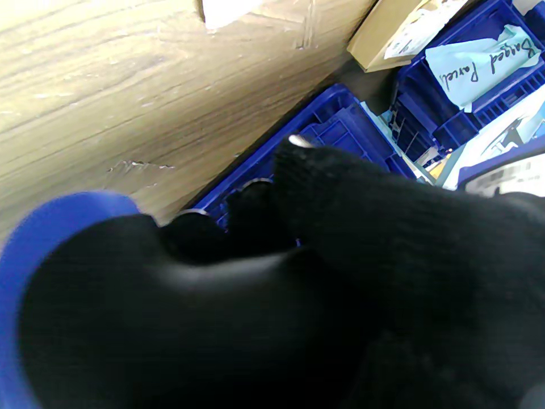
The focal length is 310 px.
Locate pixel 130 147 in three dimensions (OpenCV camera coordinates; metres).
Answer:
(-0.102, -0.041, 0.239)

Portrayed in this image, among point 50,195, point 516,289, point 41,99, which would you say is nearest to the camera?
point 516,289

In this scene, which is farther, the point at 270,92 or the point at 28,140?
the point at 270,92

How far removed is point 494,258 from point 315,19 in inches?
8.84

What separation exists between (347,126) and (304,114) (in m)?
0.049

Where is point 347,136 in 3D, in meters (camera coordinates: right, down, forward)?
(0.076, -0.069, 0.306)

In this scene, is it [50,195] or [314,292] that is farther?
[50,195]

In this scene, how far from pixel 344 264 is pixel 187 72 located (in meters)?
0.176

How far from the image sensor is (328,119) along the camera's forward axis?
0.312 metres

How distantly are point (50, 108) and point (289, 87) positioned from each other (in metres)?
0.190

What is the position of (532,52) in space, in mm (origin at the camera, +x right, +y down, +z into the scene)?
(330, -194, 350)

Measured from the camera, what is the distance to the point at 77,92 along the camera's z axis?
0.562 ft

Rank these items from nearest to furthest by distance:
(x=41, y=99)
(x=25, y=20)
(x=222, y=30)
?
(x=25, y=20)
(x=41, y=99)
(x=222, y=30)

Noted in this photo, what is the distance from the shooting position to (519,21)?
0.358m

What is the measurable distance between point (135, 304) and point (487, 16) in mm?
511

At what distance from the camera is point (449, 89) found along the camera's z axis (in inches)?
14.95

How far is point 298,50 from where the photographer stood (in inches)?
9.84

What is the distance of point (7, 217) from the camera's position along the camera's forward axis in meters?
0.231

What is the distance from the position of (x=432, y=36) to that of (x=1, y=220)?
1.327 ft

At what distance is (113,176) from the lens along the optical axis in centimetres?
26.1

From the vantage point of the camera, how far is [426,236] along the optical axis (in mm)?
66

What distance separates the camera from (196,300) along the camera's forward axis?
2.78 inches

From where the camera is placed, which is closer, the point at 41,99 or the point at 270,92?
the point at 41,99
